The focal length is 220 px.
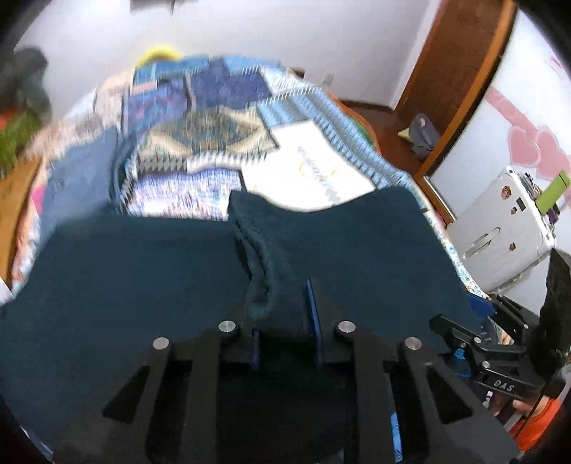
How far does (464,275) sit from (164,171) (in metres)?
0.44

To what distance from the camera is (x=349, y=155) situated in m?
0.35

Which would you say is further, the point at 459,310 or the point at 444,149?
the point at 444,149

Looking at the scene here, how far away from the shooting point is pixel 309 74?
137.9 cm

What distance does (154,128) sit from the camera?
12.98 inches

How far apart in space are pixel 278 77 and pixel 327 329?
0.61 meters

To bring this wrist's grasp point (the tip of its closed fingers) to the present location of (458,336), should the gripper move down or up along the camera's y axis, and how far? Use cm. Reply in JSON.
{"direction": "down", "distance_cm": 4.8}

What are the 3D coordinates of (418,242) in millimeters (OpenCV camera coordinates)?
(136, 13, 197)

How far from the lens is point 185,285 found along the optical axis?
0.15 meters

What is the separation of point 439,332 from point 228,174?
1.033 ft

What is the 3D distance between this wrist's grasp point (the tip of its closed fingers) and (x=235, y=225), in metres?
0.07

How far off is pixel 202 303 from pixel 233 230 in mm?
66

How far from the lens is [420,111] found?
151.9 centimetres

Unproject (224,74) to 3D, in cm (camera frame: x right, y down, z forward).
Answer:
(-17.4, -43.6, 48.7)

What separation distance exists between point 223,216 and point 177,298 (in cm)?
13.4

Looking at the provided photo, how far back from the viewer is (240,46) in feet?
3.36

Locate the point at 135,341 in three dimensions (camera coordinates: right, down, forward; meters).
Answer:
(-0.103, 0.076, 0.110)

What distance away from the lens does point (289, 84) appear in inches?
18.88

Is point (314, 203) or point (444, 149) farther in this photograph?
point (444, 149)

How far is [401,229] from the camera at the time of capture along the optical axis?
205mm

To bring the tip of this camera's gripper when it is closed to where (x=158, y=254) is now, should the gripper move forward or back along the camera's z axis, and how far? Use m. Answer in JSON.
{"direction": "forward", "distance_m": 0.031}

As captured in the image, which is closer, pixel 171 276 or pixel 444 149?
pixel 171 276

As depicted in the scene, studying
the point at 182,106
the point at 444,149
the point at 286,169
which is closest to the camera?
the point at 286,169

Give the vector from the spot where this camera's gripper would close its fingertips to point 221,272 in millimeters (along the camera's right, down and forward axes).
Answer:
(-48, -3, 28)

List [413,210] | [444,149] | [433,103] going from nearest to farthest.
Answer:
[413,210], [444,149], [433,103]

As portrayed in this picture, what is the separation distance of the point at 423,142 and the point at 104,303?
6.327ft

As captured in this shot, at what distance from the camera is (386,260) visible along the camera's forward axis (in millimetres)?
182
